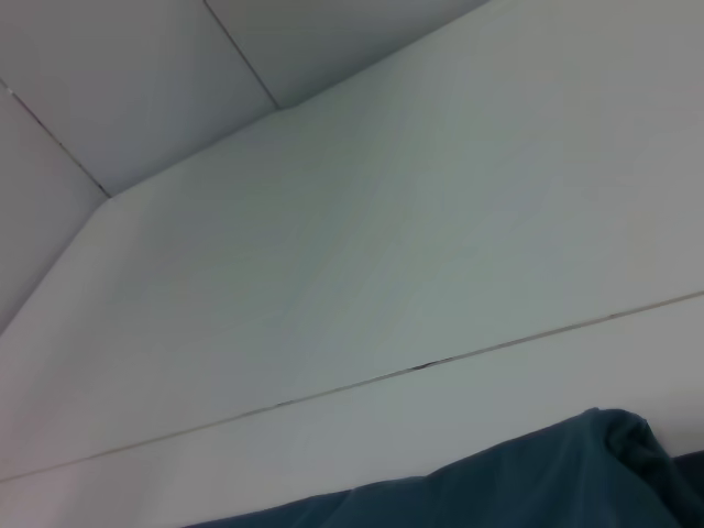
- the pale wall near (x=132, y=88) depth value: 104.3 centimeters
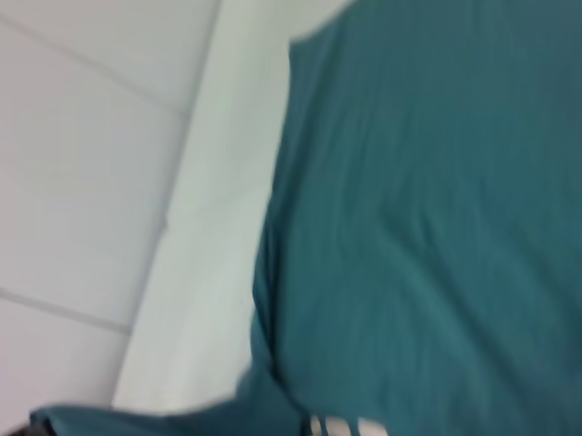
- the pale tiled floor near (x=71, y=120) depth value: 101.0 centimeters
